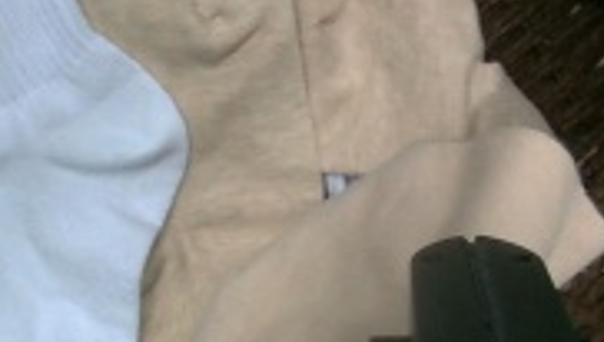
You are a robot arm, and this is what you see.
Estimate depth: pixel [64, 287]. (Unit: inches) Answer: Its depth is about 9.0in.
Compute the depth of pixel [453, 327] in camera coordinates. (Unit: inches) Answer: Approximately 3.3in.
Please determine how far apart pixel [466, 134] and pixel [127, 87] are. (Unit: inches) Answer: 4.2in
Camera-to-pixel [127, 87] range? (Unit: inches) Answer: The depth is 9.1in.
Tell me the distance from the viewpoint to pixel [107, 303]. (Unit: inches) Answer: 8.9in, roughly.
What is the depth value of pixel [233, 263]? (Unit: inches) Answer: About 9.5in.
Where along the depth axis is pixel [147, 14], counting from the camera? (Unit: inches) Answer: I'd estimate 8.9in.
